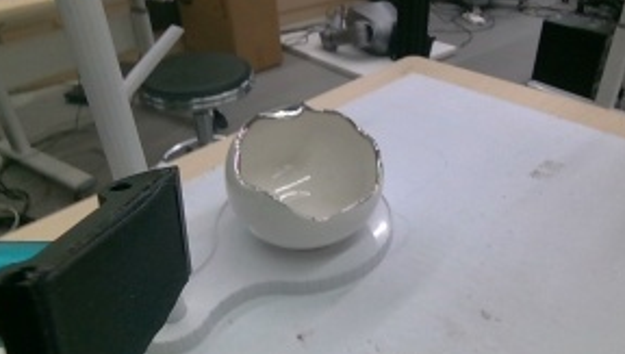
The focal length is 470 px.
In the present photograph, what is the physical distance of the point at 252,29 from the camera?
2406 millimetres

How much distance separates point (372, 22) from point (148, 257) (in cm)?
260.4

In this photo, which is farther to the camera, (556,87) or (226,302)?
(556,87)

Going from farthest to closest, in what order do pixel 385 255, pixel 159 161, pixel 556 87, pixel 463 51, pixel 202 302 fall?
1. pixel 463 51
2. pixel 556 87
3. pixel 159 161
4. pixel 385 255
5. pixel 202 302

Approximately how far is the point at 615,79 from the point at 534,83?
1.236 ft

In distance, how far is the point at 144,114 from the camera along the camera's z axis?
2.12m

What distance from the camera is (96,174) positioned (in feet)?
5.76

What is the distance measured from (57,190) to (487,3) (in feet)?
10.64

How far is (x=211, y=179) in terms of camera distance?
544 millimetres

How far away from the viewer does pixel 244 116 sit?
2.10m

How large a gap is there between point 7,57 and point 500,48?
2.44m

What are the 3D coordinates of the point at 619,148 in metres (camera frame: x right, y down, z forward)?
(0.389, -0.035, 0.554)

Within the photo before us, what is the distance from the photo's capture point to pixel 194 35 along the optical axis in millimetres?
2537

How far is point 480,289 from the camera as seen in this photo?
0.38 metres

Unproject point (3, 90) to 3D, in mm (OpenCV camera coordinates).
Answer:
(-1031, -294, 1690)

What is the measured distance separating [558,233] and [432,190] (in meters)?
0.13

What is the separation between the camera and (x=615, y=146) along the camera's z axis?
1.831ft

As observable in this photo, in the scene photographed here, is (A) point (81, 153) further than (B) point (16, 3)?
Yes

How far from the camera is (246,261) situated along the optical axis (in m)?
0.41

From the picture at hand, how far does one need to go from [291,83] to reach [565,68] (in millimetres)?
1319

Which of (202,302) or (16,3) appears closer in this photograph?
(202,302)

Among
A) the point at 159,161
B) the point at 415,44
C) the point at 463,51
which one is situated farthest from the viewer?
the point at 463,51

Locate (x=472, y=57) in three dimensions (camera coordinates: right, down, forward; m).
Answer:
(0.932, -0.696, 2.639)
